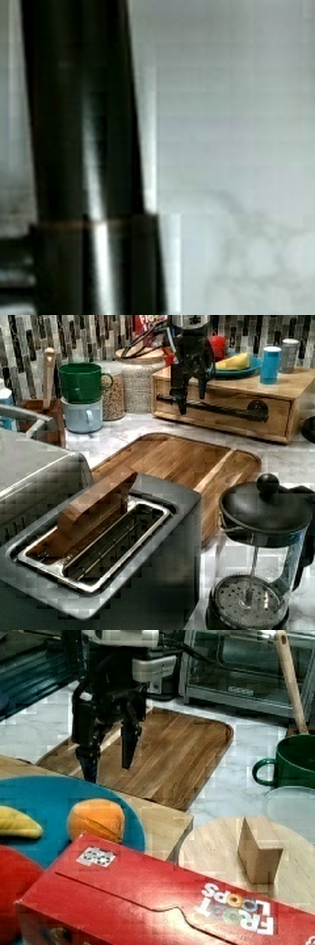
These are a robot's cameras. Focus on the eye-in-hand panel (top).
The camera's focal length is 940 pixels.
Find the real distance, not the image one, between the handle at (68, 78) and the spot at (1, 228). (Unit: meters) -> Looks like 0.098 m.
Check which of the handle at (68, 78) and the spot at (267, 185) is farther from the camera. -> That's the spot at (267, 185).
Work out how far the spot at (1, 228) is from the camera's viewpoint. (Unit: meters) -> Close to 0.263 m.
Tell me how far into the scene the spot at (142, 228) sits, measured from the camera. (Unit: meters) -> About 0.178 m from the camera.
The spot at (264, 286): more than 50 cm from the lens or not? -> No
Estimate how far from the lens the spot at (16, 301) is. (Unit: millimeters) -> Somewhere near 180 mm.
